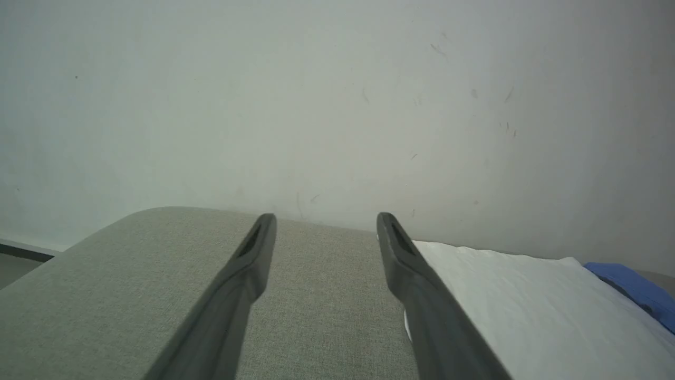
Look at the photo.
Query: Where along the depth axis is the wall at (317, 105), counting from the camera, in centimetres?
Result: Maybe 51.5 cm.
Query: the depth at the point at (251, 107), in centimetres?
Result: Approximately 53.0 cm.
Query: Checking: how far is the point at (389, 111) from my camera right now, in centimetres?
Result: 50.4 cm, roughly.
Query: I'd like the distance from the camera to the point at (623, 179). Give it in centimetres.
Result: Looks like 49.7 cm.
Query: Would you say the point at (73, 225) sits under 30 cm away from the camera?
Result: nope
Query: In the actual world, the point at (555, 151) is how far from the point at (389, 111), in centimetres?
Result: 33.0 cm
